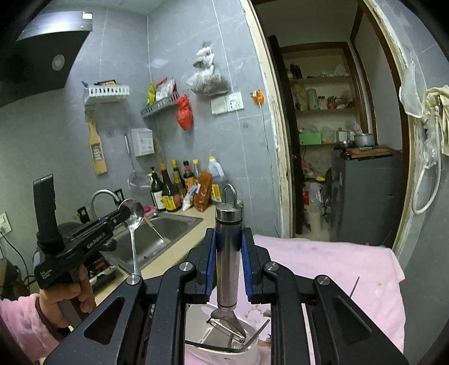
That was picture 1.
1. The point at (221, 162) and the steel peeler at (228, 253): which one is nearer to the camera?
steel peeler at (228, 253)
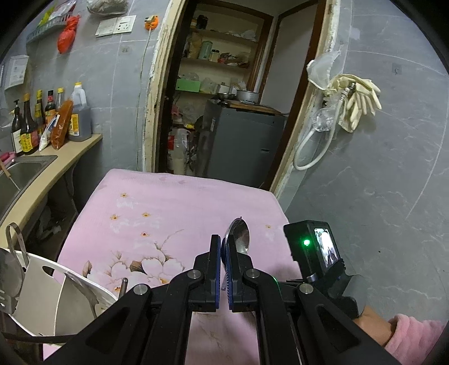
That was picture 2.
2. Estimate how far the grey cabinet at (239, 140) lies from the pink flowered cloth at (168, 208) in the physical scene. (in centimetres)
88.8
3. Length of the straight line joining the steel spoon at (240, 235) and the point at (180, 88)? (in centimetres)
178.0
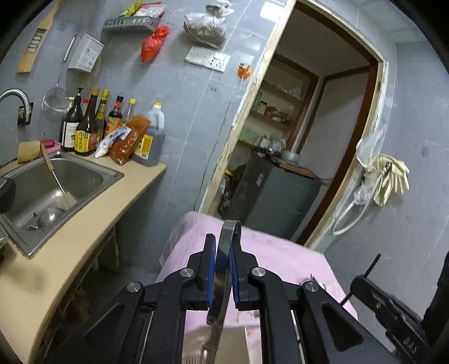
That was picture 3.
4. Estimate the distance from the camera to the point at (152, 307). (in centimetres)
6.4
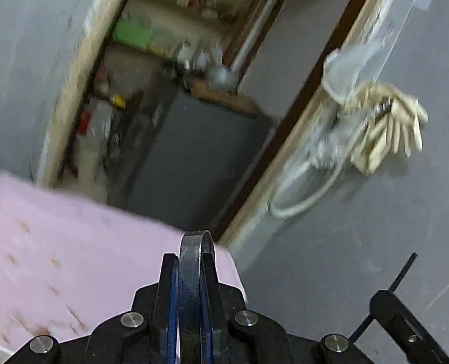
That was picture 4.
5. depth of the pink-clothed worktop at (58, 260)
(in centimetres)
35.6
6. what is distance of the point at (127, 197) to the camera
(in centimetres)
131.5
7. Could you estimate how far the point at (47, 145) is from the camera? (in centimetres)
70.7
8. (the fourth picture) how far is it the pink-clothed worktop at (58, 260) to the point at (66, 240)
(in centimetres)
4.3
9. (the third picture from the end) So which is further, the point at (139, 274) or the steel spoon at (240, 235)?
point at (139, 274)
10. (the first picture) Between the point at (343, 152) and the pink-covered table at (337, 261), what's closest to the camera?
pink-covered table at (337, 261)
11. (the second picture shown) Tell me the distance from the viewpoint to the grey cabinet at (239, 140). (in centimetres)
111.4
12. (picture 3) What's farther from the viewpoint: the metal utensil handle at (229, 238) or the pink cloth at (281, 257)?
pink cloth
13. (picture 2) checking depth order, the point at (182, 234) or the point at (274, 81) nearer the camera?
point at (182, 234)
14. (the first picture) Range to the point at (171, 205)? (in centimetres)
89.3
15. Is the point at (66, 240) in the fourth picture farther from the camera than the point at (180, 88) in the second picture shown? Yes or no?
No
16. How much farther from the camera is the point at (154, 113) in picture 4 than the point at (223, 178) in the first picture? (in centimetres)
41.6
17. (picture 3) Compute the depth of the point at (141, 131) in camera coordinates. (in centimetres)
55.2
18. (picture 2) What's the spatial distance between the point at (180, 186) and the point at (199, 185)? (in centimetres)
5.0
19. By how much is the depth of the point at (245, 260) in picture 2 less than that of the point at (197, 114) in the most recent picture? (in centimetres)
107.0
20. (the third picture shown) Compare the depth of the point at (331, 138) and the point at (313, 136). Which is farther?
point at (313, 136)
